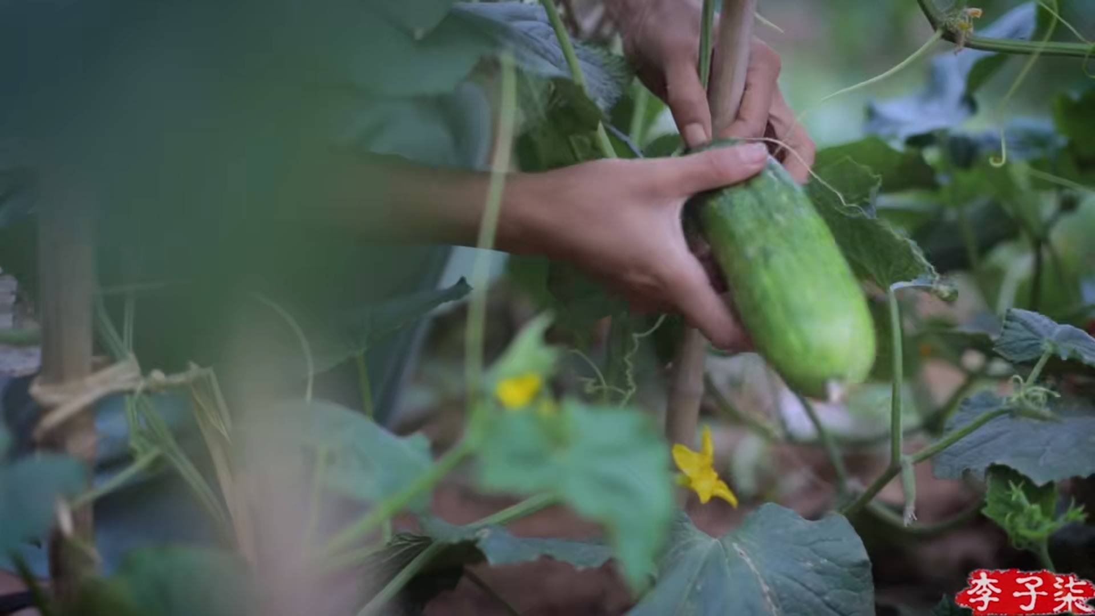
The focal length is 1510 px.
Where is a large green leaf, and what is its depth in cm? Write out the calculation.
Position in the image: (588, 473)
Edge pixels: (492, 420), (669, 517)
Span in the image = √((669 - 492)² + (517 - 420)²) = 202 px
Real span ≈ 9.6 cm
Distance from the camera = focal length × real span / span in the image = 1510 × 9.6 / 202 = 71.8 cm
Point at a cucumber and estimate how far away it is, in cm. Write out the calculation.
Position in the image: (789, 282)
Edge pixels: (714, 144), (846, 385)
Span in the image = √((846 - 714)² + (385 - 144)²) = 275 px
Real span ≈ 17.3 cm
Distance from the camera = focal length × real span / span in the image = 1510 × 17.3 / 275 = 95.0 cm
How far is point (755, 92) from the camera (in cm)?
111.8
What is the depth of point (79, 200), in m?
0.87
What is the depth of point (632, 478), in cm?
72.0
